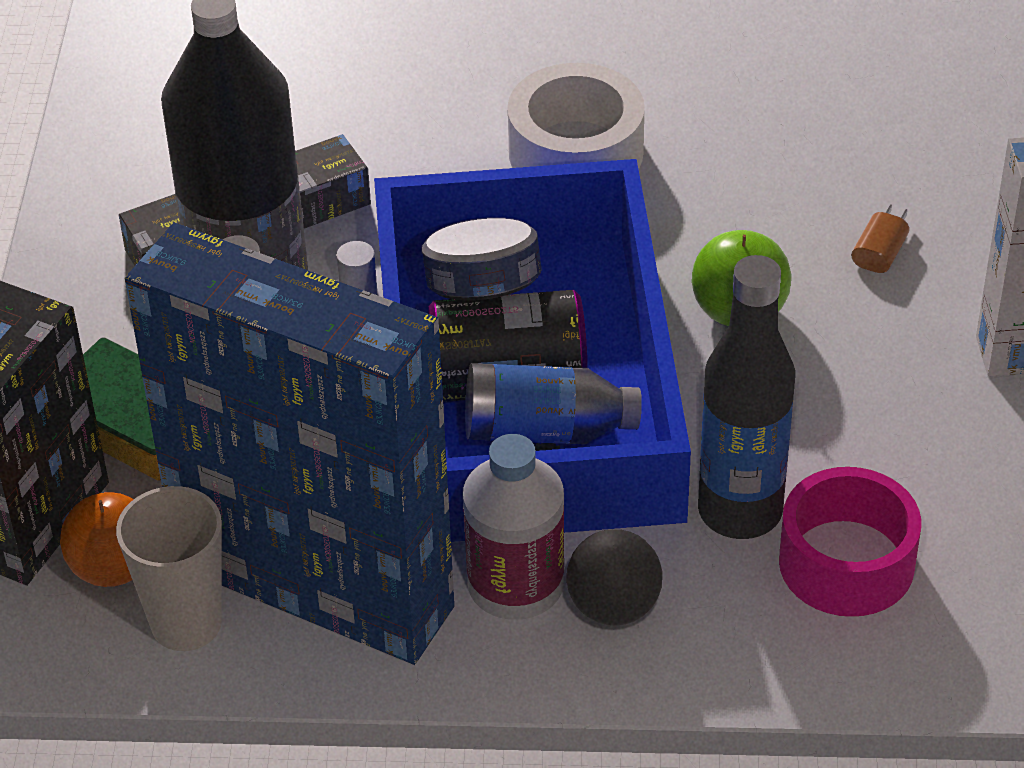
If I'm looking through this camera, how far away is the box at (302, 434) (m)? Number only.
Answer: 1.58
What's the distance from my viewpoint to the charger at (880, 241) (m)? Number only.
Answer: 1.95
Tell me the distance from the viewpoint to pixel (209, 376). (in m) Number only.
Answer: 1.59
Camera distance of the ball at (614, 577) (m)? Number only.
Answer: 1.68
